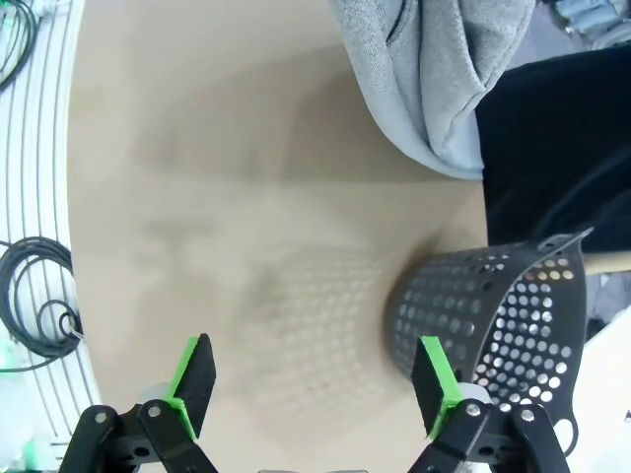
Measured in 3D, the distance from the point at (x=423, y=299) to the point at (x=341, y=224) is 14 cm.
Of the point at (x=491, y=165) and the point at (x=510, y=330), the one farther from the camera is the point at (x=491, y=165).
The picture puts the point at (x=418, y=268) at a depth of 47 cm.
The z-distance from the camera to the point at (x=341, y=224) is 45 cm.
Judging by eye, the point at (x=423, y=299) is 40 cm from the camera.
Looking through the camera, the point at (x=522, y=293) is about 45 cm away.
